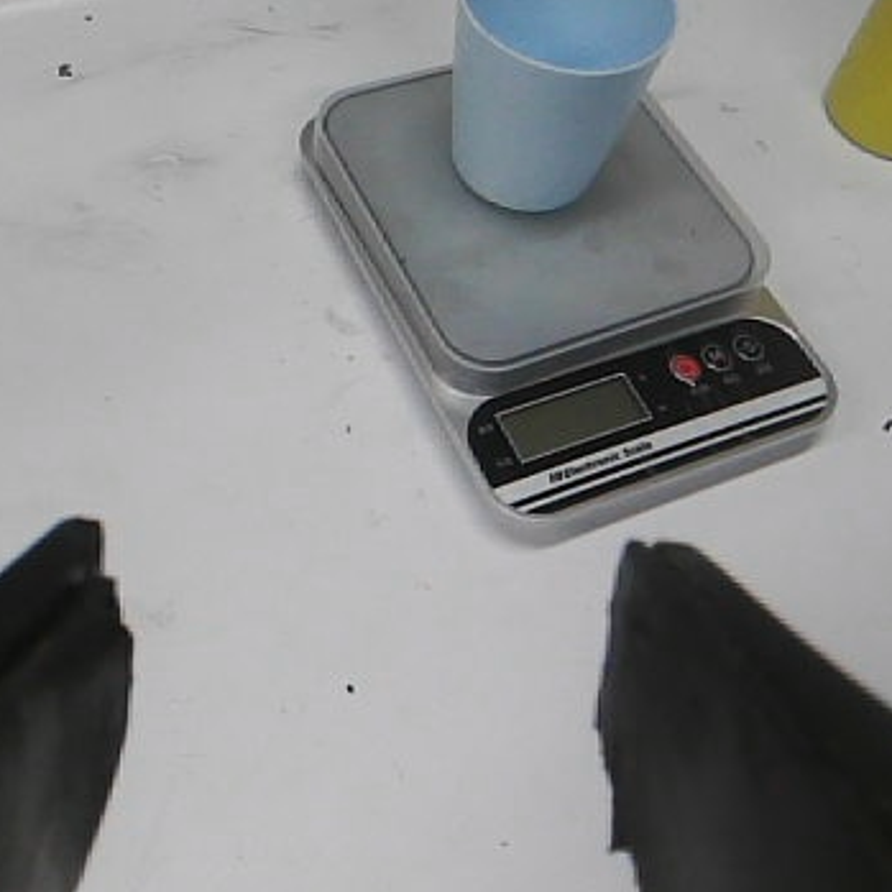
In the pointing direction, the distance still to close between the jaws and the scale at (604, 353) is 33cm.
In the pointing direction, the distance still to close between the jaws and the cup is 37cm.
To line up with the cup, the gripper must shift right.
